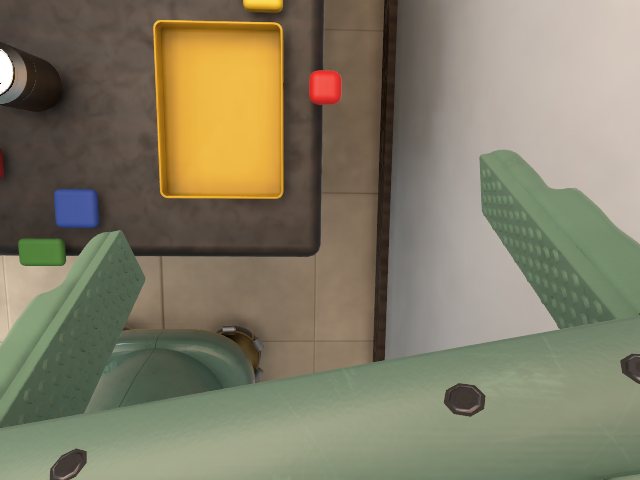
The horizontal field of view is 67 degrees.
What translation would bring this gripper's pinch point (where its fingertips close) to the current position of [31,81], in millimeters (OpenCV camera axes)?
(-323, -174, 401)

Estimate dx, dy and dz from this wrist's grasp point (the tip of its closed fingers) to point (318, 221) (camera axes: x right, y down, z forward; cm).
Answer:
(0.3, -2.0, 53.3)

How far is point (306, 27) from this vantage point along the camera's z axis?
2.091 feet

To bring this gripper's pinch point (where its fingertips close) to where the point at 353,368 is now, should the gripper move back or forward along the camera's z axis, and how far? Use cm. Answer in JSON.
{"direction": "back", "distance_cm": 8.7}

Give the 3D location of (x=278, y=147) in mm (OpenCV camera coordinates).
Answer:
(-56, -125, 656)

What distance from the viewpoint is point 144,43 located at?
0.63m

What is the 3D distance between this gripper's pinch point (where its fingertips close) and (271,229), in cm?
52.8

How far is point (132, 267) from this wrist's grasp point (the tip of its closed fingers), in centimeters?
5.5

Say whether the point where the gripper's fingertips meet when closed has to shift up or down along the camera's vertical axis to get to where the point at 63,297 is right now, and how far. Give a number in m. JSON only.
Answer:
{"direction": "down", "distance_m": 0.021}

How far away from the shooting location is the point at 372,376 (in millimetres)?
64

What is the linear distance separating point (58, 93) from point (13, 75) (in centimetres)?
9.1

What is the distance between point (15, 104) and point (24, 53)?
0.06m

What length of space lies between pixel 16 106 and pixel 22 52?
0.06m

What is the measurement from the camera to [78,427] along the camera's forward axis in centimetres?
6.7

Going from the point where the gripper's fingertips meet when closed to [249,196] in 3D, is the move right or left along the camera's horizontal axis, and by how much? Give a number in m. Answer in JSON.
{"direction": "left", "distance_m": 0.087}

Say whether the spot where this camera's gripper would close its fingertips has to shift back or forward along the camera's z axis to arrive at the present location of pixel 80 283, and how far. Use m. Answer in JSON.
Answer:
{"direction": "back", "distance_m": 0.024}

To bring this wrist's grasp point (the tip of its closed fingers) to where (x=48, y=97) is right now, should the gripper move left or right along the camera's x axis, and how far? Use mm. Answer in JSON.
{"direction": "left", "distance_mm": 330}

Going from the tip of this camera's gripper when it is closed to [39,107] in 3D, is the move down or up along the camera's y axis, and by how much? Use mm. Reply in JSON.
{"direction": "up", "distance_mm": 159}

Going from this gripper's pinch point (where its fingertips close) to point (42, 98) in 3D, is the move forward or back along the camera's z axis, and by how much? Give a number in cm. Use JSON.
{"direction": "forward", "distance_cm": 43.8}

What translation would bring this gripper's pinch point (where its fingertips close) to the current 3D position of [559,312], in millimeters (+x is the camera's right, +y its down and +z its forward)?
(56, 21, -50)
